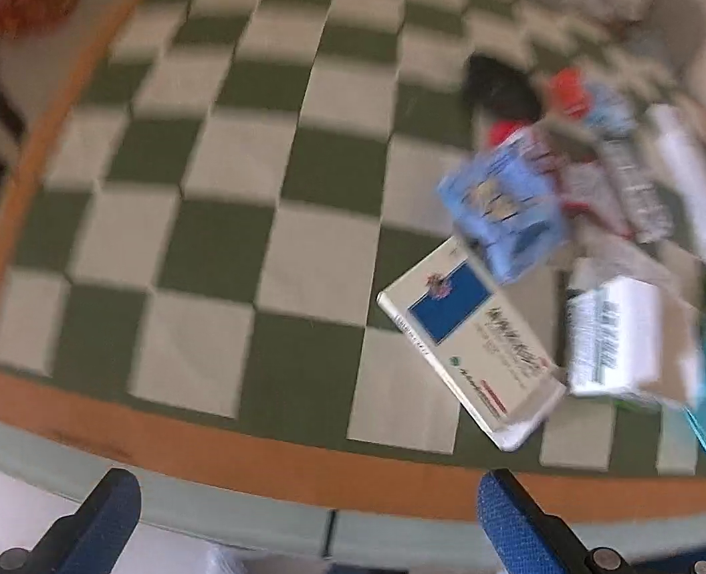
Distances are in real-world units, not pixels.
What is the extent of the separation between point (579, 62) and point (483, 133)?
0.222 meters

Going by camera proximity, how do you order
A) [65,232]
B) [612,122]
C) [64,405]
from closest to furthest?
[64,405], [65,232], [612,122]

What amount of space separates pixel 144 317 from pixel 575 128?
0.407 meters

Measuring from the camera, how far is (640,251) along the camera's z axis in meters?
0.305

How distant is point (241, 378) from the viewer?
0.790 feet

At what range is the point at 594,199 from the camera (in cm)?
31.3

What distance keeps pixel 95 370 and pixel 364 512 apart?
0.201 m

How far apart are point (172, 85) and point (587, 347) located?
392 millimetres

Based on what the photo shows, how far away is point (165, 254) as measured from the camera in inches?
10.23

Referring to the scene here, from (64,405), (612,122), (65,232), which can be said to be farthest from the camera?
(612,122)

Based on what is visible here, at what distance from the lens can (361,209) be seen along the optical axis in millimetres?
282

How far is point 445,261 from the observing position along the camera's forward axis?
27.5 centimetres

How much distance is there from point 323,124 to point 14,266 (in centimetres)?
27.0

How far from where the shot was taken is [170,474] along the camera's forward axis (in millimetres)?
218

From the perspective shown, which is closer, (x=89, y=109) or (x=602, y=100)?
(x=89, y=109)

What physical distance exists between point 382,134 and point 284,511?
0.277 meters

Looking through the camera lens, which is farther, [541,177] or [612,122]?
[612,122]

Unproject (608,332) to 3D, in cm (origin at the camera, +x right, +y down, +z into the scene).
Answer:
(17.9, 2.3, 24.6)

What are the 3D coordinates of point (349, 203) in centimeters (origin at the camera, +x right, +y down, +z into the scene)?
(-0.1, -5.9, 28.3)

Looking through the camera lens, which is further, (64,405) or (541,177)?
(541,177)

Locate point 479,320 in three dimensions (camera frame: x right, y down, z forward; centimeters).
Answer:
(8.4, 2.0, 26.3)

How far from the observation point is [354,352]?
25.3cm

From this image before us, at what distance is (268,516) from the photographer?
0.220 metres
